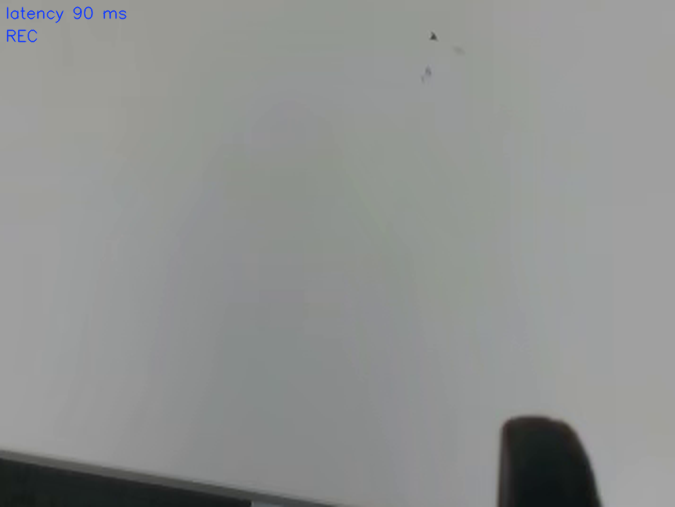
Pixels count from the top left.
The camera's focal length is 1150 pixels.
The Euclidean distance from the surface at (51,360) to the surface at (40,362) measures 0.5 cm.
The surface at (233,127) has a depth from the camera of 54.4 cm.
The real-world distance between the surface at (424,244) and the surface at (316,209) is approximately 5.2 cm.
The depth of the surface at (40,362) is 49.4 cm.
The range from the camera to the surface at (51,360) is 49.5 cm.
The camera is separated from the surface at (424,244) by 51.7 cm.
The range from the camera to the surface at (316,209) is 52.5 cm.
